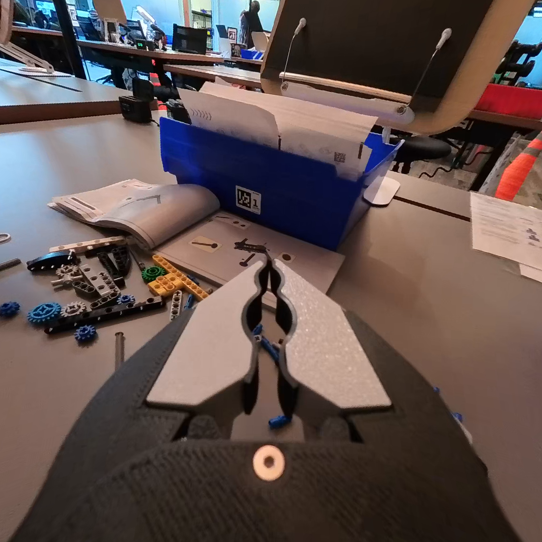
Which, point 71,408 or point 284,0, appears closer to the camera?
point 71,408

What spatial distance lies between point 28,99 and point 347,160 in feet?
2.79

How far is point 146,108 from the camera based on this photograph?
70.9cm

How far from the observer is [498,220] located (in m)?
0.47

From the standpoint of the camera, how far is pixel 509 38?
312 mm

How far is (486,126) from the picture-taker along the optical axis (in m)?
1.38

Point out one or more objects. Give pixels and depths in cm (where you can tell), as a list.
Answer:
- white ring (0, 238)
- blue bin (296, 188): 30.2 cm
- open instruction booklet (256, 241): 32.3 cm

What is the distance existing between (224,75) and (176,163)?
1913 mm

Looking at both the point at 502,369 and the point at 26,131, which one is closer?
the point at 502,369

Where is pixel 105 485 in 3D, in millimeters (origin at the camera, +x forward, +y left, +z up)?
(45, 30, -39)

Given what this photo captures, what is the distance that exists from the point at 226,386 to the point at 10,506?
0.15 metres

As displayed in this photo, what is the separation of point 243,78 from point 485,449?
228.6 cm

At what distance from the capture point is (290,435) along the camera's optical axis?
0.16 m

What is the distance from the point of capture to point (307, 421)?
0.07m

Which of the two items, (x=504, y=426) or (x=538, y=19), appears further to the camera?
(x=538, y=19)

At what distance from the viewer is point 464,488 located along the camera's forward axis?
0.157 feet

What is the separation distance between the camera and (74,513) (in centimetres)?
4.1

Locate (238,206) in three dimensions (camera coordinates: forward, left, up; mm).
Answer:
(369, 45, 89)
